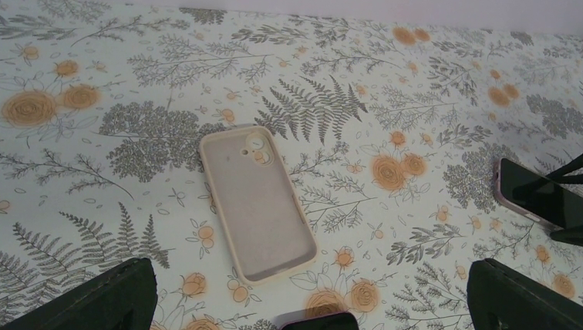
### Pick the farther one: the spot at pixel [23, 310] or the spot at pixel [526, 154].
The spot at pixel [526, 154]

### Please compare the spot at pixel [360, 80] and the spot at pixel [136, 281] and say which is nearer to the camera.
The spot at pixel [136, 281]

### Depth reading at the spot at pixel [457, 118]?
46.4 centimeters

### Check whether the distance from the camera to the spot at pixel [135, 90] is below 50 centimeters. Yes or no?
Yes

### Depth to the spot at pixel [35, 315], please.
6.3 centimeters

